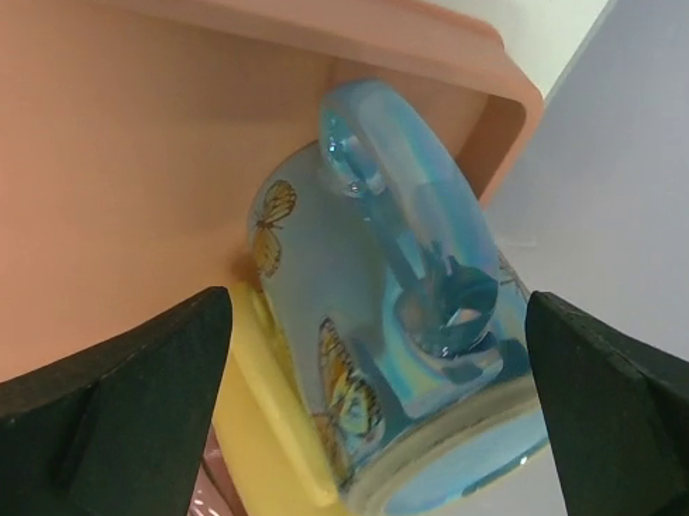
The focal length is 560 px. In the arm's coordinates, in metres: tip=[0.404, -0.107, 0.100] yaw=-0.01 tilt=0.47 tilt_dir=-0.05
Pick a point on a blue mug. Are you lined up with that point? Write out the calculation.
Blue mug: pixel (396, 301)
Spot straight below the gripper: (281, 131)
Gap right in the picture ≈ 0.007 m
Gap up in the picture ≈ -0.008 m
Picture right, in the arm's axes = (cos(yaw), sin(yaw)) = (cos(-0.01), sin(-0.01)) = (1.000, -0.010)
Picture up, in the arm's axes = (-sin(yaw), cos(yaw)) = (0.010, 1.000)
Move = gap right * picture right + gap up * picture up = 0.007 * (1.000, -0.010) + (-0.008) * (0.010, 1.000) = (0.007, -0.008) m
New position = tip + move = (0.404, -0.107) + (0.007, -0.008) = (0.411, -0.115) m
Length of the move = sqrt(0.007^2 + (-0.008)^2) = 0.011 m
Lined up (within 0.02 m)? 0.011 < 0.02, so yes
